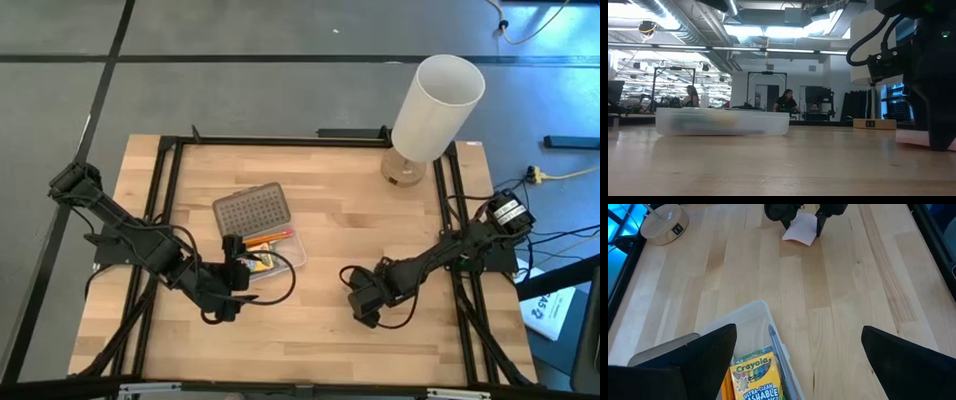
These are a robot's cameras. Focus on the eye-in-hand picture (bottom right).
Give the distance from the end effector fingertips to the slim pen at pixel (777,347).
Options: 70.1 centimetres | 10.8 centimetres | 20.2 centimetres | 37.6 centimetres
20.2 centimetres
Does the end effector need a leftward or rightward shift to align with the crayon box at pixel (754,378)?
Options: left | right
left
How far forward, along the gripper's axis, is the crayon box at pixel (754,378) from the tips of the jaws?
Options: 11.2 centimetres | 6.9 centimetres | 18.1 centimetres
11.2 centimetres
